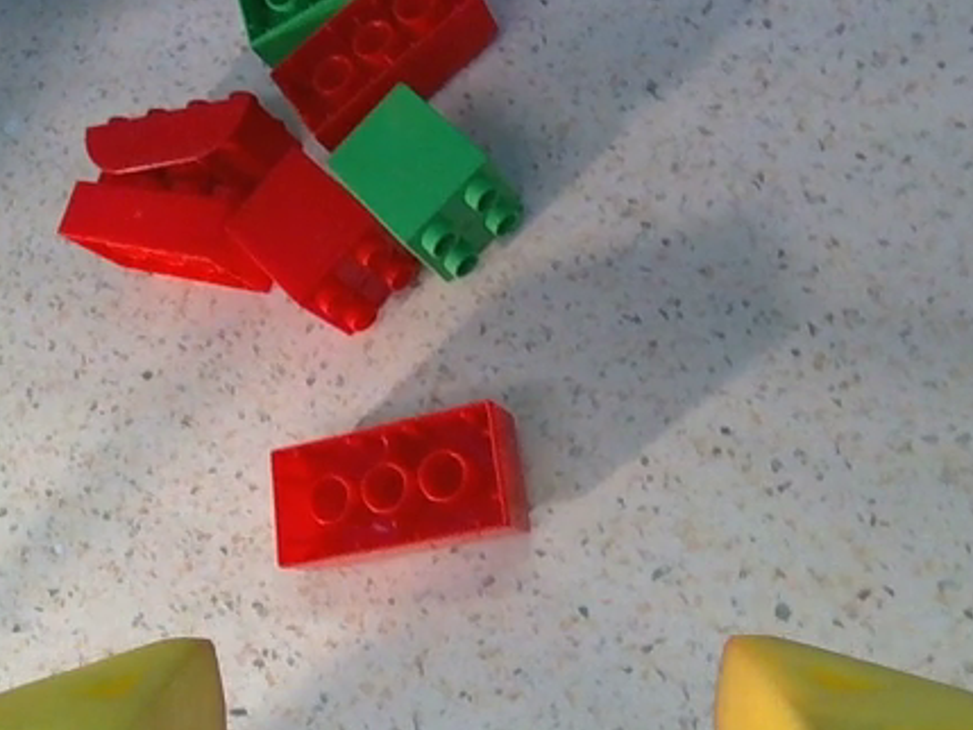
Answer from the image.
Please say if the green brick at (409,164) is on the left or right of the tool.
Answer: Left
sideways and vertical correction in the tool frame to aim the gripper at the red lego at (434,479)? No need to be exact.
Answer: Left 1 centimeter / down 5 centimeters
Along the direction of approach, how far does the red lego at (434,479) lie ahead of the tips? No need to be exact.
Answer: 12 centimeters
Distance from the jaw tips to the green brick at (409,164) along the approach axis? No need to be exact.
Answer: 17 centimeters
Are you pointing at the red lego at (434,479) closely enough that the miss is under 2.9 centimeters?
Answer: Nope
